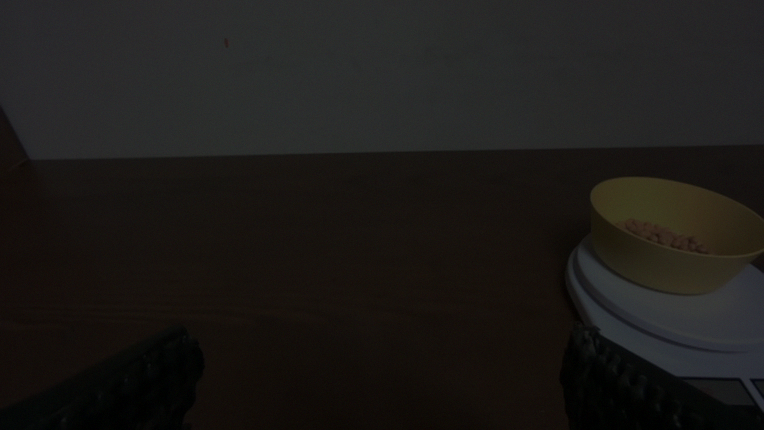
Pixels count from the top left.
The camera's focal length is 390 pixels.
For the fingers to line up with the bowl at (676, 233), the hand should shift 25.3 centimetres right.
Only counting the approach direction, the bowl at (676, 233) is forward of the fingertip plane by 22.2 centimetres.
